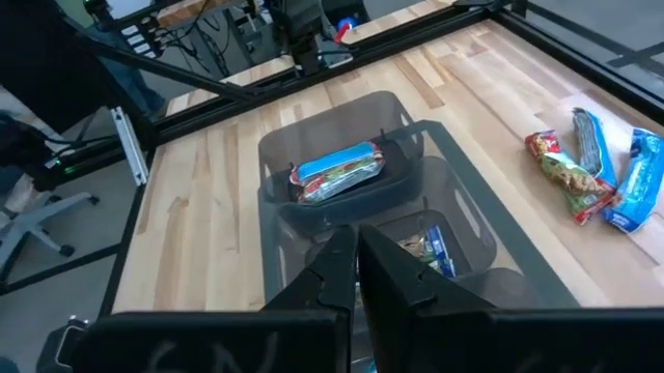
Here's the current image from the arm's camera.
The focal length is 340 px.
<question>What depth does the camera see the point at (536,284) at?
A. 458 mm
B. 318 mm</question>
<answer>B</answer>
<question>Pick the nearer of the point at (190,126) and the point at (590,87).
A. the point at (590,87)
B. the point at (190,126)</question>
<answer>A</answer>
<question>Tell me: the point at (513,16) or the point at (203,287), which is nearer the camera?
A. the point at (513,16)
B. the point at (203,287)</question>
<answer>B</answer>
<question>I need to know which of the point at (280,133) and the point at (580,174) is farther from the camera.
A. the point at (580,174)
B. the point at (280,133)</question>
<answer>B</answer>
